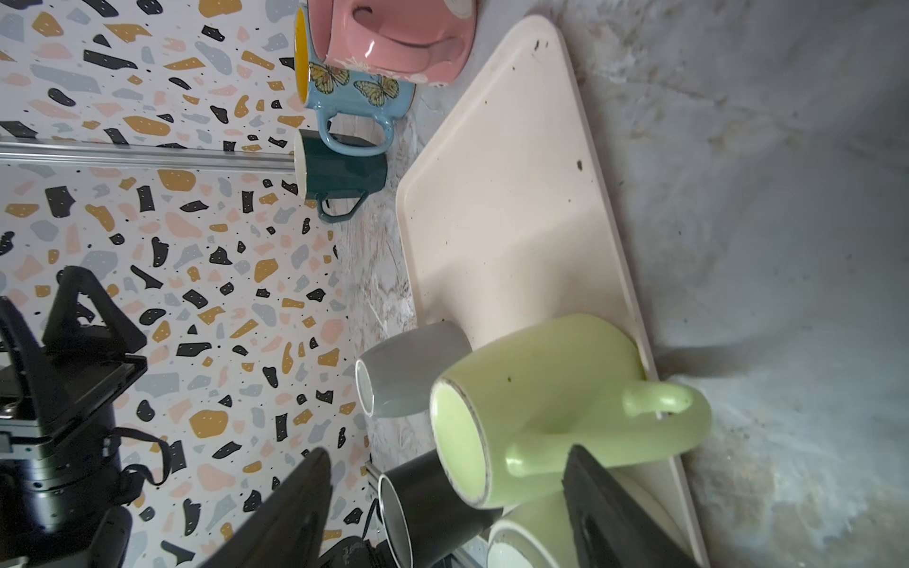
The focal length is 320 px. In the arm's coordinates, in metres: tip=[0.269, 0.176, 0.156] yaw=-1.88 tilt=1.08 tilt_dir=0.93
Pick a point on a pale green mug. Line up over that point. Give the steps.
Pale green mug: at (550, 389)
Where the gripper would land: (681, 361)
Gap right in the picture ≈ -0.022 m
Gap up in the picture ≈ -0.006 m
Picture right, in the arm's axes = (cos(yaw), sin(yaw)) = (cos(-1.88), sin(-1.88)) = (-0.304, -0.953)
Picture up, in the arm's axes = (-sin(yaw), cos(yaw)) = (0.953, -0.304)
Move = gap right × picture right + gap up × picture up = -0.022 × (-0.304, -0.953) + (-0.006) × (0.953, -0.304) = (0.001, 0.023) m
Target = tip + move = (0.269, 0.176) + (0.001, 0.023) = (0.270, 0.199) m
Distance to move = √(0.001² + 0.023²) = 0.023 m
Lined up before the move (within 0.02 m)? 0.023 ≥ 0.02, so no
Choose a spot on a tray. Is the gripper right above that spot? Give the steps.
Tray: at (516, 257)
Where the gripper would land: (681, 361)
Gap right in the picture ≈ -0.117 m
Gap up in the picture ≈ 0.039 m
Picture right, in the arm's axes = (cos(yaw), sin(yaw)) = (cos(-1.88), sin(-1.88)) = (-0.304, -0.953)
Picture up, in the arm's axes = (-sin(yaw), cos(yaw)) = (0.953, -0.304)
Move = gap right × picture right + gap up × picture up = -0.117 × (-0.304, -0.953) + 0.039 × (0.953, -0.304) = (0.073, 0.100) m
Target = tip + move = (0.269, 0.176) + (0.073, 0.100) = (0.342, 0.276) m
Distance to move = √(0.073² + 0.100²) = 0.124 m
Lined up (within 0.02 m)? 0.124 ≥ 0.02, so no
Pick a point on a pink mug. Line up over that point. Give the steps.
Pink mug: at (418, 52)
Where the gripper would land: (681, 361)
Gap right in the picture ≈ -0.142 m
Gap up in the picture ≈ 0.171 m
Picture right, in the arm's axes = (cos(yaw), sin(yaw)) = (cos(-1.88), sin(-1.88)) = (-0.304, -0.953)
Picture up, in the arm's axes = (-sin(yaw), cos(yaw)) = (0.953, -0.304)
Move = gap right × picture right + gap up × picture up = -0.142 × (-0.304, -0.953) + 0.171 × (0.953, -0.304) = (0.206, 0.083) m
Target = tip + move = (0.269, 0.176) + (0.206, 0.083) = (0.475, 0.259) m
Distance to move = √(0.206² + 0.083²) = 0.222 m
Lined up before the move (within 0.02 m)? 0.222 ≥ 0.02, so no
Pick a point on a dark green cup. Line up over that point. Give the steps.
Dark green cup: at (333, 176)
Where the gripper would land: (681, 361)
Gap right in the picture ≈ -0.372 m
Gap up in the picture ≈ 0.119 m
Picture right, in the arm's axes = (cos(yaw), sin(yaw)) = (cos(-1.88), sin(-1.88)) = (-0.304, -0.953)
Picture up, in the arm's axes = (-sin(yaw), cos(yaw)) = (0.953, -0.304)
Move = gap right × picture right + gap up × picture up = -0.372 × (-0.304, -0.953) + 0.119 × (0.953, -0.304) = (0.226, 0.318) m
Target = tip + move = (0.269, 0.176) + (0.226, 0.318) = (0.495, 0.494) m
Distance to move = √(0.226² + 0.318²) = 0.390 m
Lined up before the move (within 0.02 m)? 0.390 ≥ 0.02, so no
